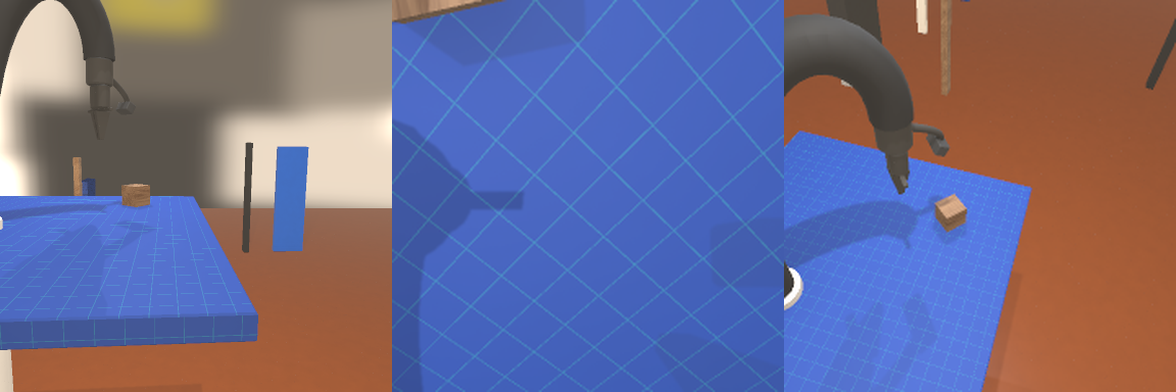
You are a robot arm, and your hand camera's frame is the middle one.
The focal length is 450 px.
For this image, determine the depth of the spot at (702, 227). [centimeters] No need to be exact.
28 centimeters.
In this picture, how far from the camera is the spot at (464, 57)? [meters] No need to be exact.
0.22 meters.
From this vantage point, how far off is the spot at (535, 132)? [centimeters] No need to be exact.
24 centimeters.
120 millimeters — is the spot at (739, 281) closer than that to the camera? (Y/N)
N.
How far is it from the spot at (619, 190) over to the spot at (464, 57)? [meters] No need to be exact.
0.11 meters.
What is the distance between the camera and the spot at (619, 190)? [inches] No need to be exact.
10 inches.
